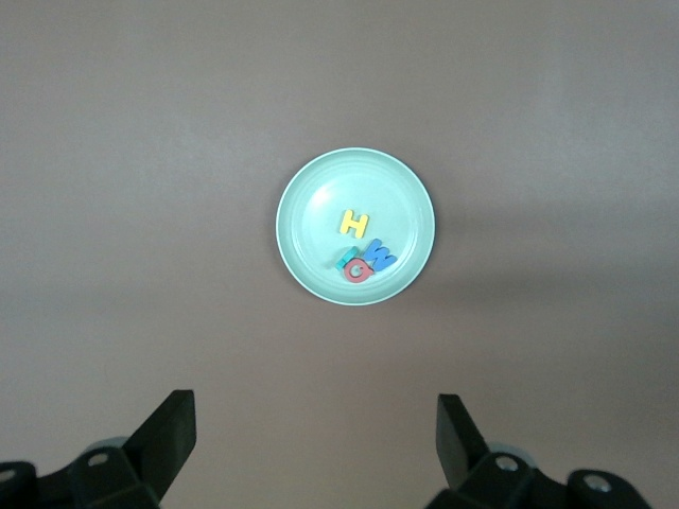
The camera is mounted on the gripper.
The real width of the mint green plate is roughly 8 in.
The mint green plate is at a depth of 21 in.
